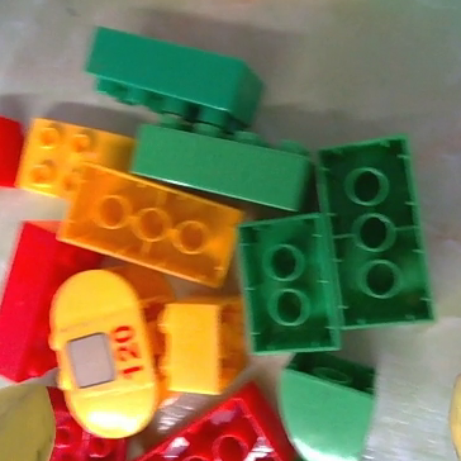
### If the photo is revealed on screen with a downward wipe, which of the orange-yellow brick at x=124, y=215 or the small red plastic brick at x=236, y=450 shows up first?
the orange-yellow brick

### Turn the image a quarter turn counterclockwise. Which of the small red plastic brick at x=236, y=450 or the orange-yellow brick at x=124, y=215 would then be further right?
the small red plastic brick

### If a cloth is pulled across the picture starting from the right edge, which gets covered first: the green brick at x=366, y=189 or the small red plastic brick at x=236, y=450?
the green brick

### From the camera's view, is the claim 'the green brick at x=366, y=189 is not right of the orange-yellow brick at x=124, y=215' mistaken?
yes

